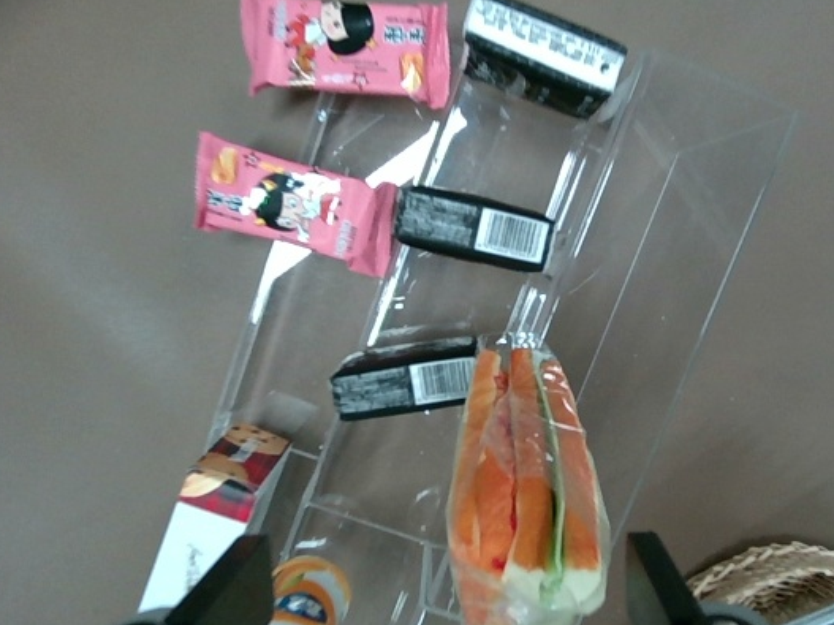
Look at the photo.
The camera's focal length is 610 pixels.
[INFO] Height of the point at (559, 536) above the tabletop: 25.5 cm
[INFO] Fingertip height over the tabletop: 28.8 cm
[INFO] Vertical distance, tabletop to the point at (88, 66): 0.0 cm
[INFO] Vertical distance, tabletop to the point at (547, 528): 24.7 cm
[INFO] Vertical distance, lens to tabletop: 43.3 cm
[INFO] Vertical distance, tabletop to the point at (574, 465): 22.9 cm
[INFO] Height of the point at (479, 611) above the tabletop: 24.4 cm
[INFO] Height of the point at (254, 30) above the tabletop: 5.7 cm
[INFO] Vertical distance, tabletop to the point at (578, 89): 14.0 cm
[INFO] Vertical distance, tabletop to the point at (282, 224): 6.7 cm
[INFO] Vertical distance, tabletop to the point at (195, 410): 0.0 cm
